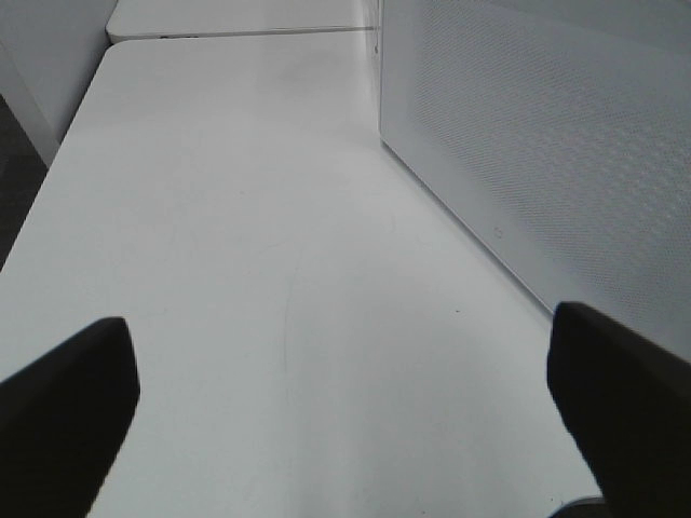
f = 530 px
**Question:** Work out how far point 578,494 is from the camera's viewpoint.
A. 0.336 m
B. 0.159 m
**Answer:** A.

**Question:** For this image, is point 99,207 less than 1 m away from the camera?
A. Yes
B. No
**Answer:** A.

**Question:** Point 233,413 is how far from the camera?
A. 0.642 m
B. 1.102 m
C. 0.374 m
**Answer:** C.

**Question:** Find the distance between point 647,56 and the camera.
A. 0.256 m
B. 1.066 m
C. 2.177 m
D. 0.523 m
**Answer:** A.

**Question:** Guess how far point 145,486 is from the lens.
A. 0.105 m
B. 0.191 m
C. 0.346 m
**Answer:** C.

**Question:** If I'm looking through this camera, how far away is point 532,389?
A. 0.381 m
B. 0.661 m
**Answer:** A.

